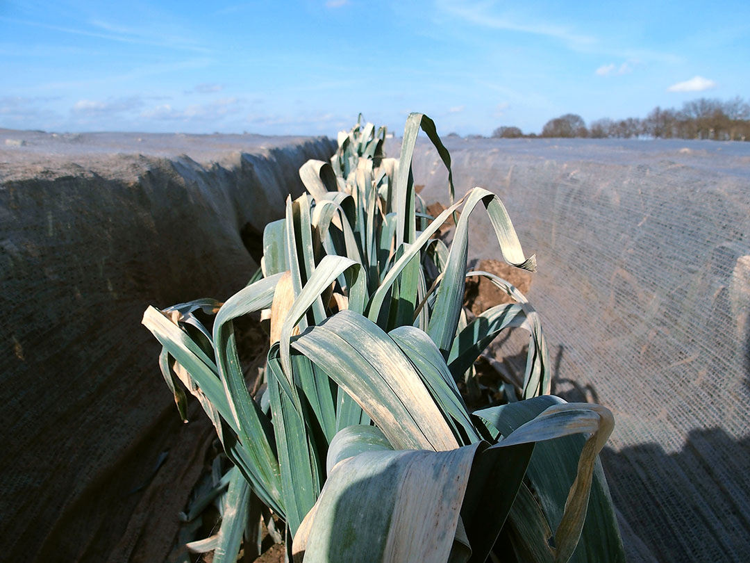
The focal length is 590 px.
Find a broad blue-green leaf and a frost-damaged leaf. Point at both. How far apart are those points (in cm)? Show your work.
Broad blue-green leaf: pixel (459, 264), depth: about 73.9 cm
Frost-damaged leaf: pixel (237, 384), depth: about 80.0 cm
Gap across the image: about 33.6 cm
Depth gap = 80.0 - 73.9 = 6.1 cm
Distance = sqrt(gap across the image^2 + depth gap^2) = sqrt(33.6^2 + 6.1^2) = 34.1 cm
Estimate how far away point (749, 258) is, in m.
1.08
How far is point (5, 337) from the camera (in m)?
1.01
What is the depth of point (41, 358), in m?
1.06
